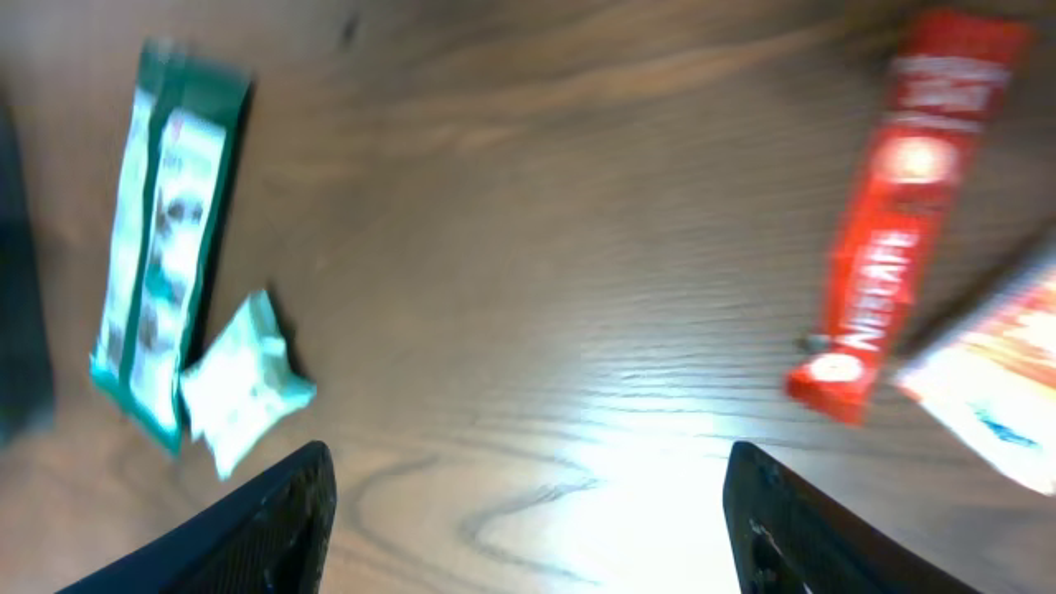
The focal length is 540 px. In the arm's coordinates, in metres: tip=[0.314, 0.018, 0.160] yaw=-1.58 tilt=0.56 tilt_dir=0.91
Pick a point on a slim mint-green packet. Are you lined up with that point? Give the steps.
Slim mint-green packet: pixel (177, 167)
Going straight down, the gripper lands at: (690, 339)
Offset right in the picture ≈ -0.355 m
Offset up in the picture ≈ 0.096 m
Picture right, in the arm's axes = (cos(yaw), sin(yaw)) = (cos(-1.58), sin(-1.58)) = (-0.009, -1.000)
Picture up, in the arm's axes = (-sin(yaw), cos(yaw)) = (1.000, -0.009)
Move = offset right × picture right + offset up × picture up = -0.355 × (-0.009, -1.000) + 0.096 × (1.000, -0.009) = (0.099, 0.354) m
Goal = tip + move = (0.314, 0.018) + (0.099, 0.354) = (0.413, 0.372) m
Length of the move = √(0.099² + 0.354²) = 0.368 m
Lined up (within 0.02 m)? 0.368 ≥ 0.02, so no
